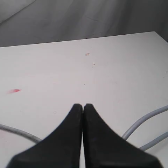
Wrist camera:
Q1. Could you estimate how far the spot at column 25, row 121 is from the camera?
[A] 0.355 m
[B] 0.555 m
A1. A

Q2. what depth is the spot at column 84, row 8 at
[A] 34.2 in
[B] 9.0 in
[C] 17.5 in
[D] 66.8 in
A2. A

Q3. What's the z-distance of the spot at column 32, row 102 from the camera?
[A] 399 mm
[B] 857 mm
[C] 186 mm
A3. A

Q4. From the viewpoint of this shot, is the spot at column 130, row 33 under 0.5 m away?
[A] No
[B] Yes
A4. A

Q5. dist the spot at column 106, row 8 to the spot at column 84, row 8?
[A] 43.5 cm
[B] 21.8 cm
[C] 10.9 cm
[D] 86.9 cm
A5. C

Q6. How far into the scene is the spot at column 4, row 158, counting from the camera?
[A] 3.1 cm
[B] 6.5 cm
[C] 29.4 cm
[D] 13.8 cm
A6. C

